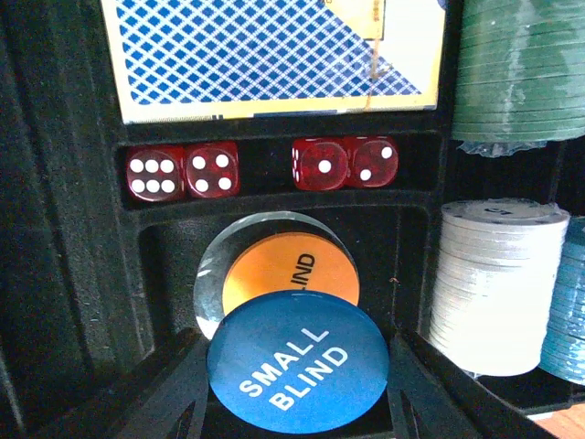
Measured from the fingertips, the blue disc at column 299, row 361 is 5 millimeters away.
